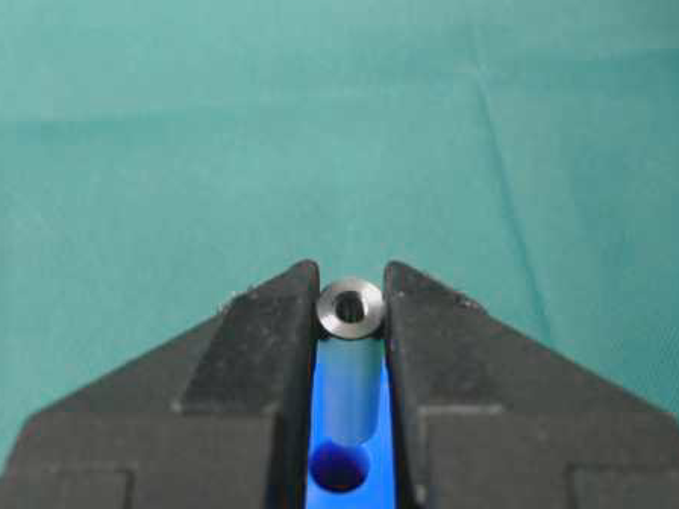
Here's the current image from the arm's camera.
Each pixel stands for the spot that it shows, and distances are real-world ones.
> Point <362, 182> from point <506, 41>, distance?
0.087 m
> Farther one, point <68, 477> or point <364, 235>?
point <364, 235>
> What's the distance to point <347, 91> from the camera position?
0.351 m
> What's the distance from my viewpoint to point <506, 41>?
0.366 m
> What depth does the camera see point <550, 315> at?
0.299 m
